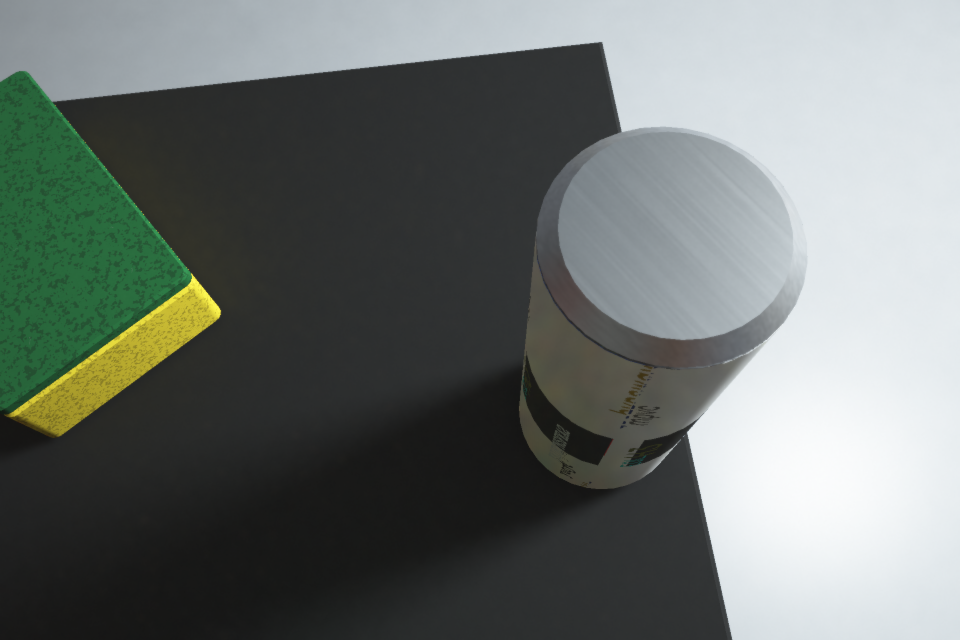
Any idea how far the surface at (549, 372) is from the can at (650, 297)? Answer in m. Digits only.
=> 0.045
Compute the norm of the vector from the surface at (41, 333) to the surface at (496, 275). Answer in m. Digits only.
=> 0.152
What is the distance between the camera and the surface at (41, 333)? Answer in m. Digits only.
=> 0.258
What's the range from the camera to the can at (650, 297)? Answer in m. Digits only.
=> 0.154
quick q: the surface at (617, 200) under 0.06 m from the cam?
=> no
So is the surface at (496, 275) further from the camera than 0.1 m, would you say?
=> yes
In three-dimensional space, how far apart are the surface at (598, 372) and the surface at (617, 200)? Answer in m. Digits only.
=> 0.035
